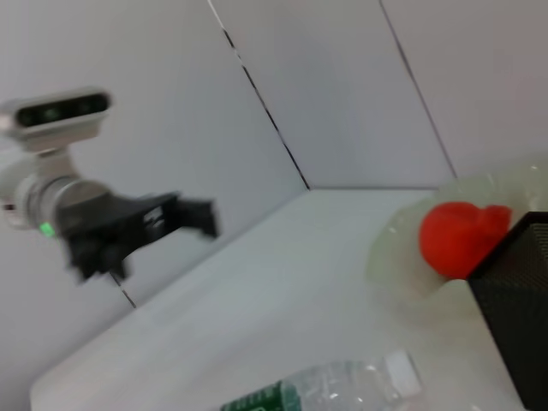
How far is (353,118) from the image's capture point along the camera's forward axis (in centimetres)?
79.2

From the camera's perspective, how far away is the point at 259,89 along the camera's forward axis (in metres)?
0.976

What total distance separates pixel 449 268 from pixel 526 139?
181mm

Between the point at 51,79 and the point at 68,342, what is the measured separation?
437 millimetres

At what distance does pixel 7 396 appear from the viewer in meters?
0.845

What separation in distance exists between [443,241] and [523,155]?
0.553ft

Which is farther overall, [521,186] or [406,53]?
[406,53]

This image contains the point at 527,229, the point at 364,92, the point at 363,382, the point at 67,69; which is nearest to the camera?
the point at 527,229

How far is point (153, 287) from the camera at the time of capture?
941 mm

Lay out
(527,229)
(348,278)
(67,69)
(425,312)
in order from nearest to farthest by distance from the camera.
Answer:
(527,229) → (425,312) → (348,278) → (67,69)

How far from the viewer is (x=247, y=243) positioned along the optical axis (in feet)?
3.083

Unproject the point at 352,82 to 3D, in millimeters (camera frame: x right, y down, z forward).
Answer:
(104, -178, 745)

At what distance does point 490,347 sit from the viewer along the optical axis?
0.409 m

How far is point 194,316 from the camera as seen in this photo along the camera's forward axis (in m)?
0.754

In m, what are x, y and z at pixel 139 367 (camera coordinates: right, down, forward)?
(-0.187, 0.214, 0.694)

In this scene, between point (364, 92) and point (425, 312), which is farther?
point (364, 92)

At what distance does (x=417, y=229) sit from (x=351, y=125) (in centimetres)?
29.8

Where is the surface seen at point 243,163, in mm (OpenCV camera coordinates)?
(-69, -82, 994)

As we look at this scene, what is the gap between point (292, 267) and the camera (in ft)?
2.428

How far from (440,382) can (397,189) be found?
1.451 feet

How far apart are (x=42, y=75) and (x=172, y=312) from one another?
428mm

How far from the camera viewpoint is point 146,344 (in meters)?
0.749
